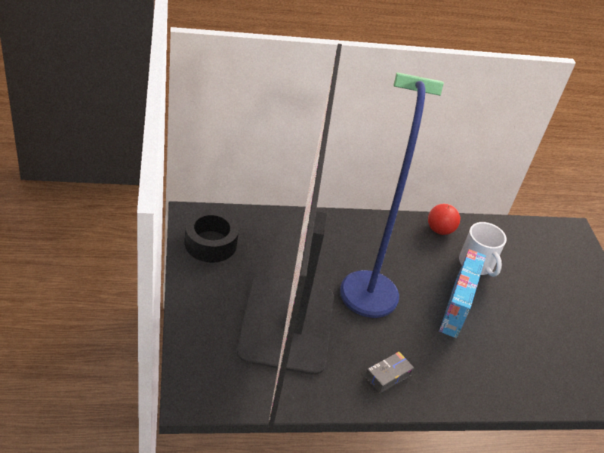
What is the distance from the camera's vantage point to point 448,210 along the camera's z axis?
170.6 cm

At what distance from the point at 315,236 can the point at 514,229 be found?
2.303 ft

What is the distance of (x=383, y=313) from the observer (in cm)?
152.4

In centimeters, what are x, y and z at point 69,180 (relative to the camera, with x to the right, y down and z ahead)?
(-87.3, -17.1, 283.7)

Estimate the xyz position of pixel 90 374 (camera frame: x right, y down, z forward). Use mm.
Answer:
(-631, 440, 2256)

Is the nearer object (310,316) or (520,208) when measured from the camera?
(310,316)

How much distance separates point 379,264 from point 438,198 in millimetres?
809

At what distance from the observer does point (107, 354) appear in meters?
2.315

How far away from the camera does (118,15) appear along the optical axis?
7.859ft

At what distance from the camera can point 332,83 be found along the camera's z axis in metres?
1.292

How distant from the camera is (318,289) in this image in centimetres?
155.1

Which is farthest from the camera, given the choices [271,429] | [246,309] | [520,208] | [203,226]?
[520,208]

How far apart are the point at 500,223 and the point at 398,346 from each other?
19.40 inches

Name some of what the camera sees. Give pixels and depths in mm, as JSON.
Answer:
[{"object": "box", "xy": [463, 294], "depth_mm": 1484}]

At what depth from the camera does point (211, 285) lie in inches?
60.32

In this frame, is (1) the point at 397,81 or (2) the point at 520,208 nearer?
(1) the point at 397,81

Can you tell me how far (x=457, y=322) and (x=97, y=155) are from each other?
171.4 centimetres

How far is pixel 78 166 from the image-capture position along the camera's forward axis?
2795mm
